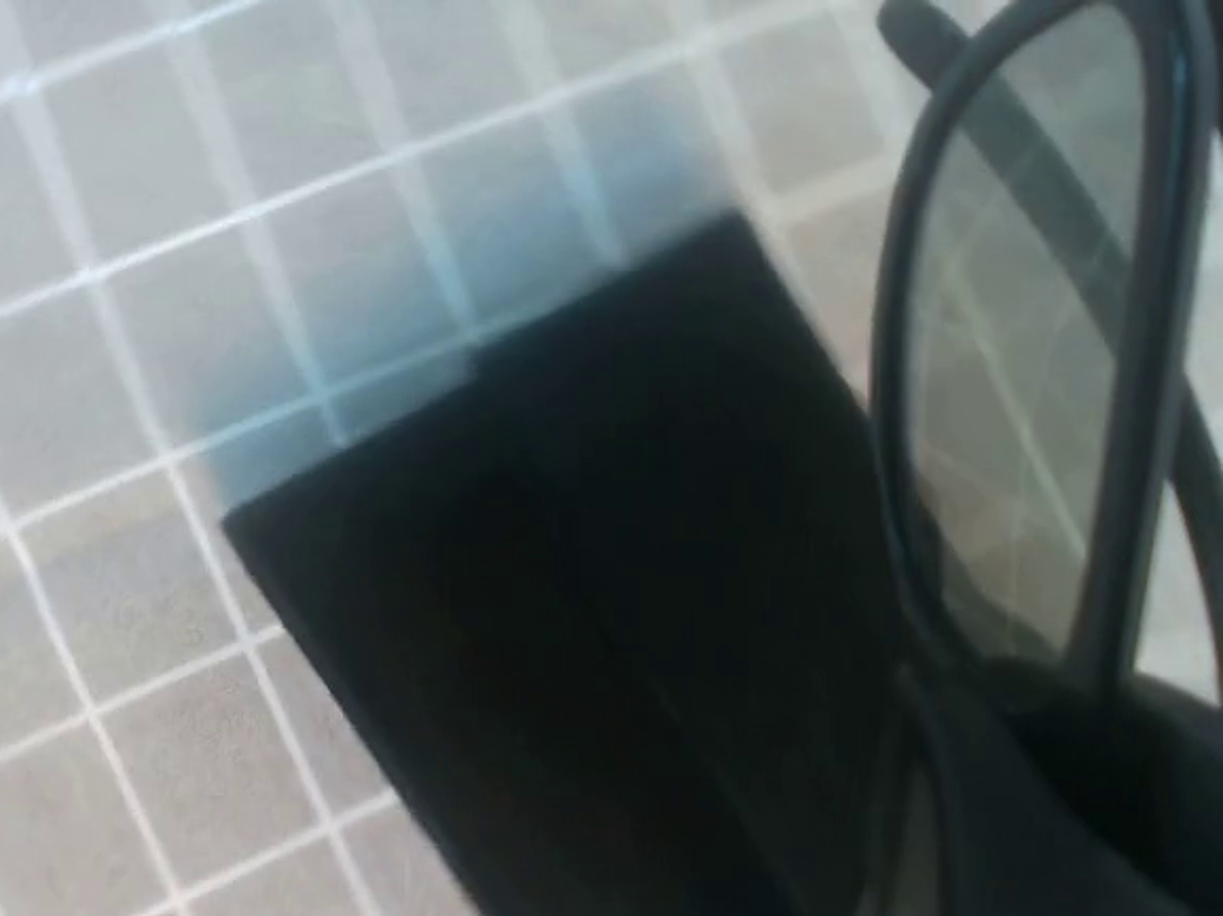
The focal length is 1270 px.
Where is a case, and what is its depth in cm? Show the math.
Position in the image: (570, 680)
Edges: (423, 828), (881, 524)
Size in the image = √((881 - 423)² + (828 - 524)²) = 550 px
Physical size ≈ 13.2 cm
Distance = focal length · physical size / size in the image = 1270 · 13.2 / 550 = 30.5 cm
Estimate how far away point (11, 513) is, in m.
0.309
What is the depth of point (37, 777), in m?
0.306
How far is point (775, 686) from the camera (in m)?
0.301
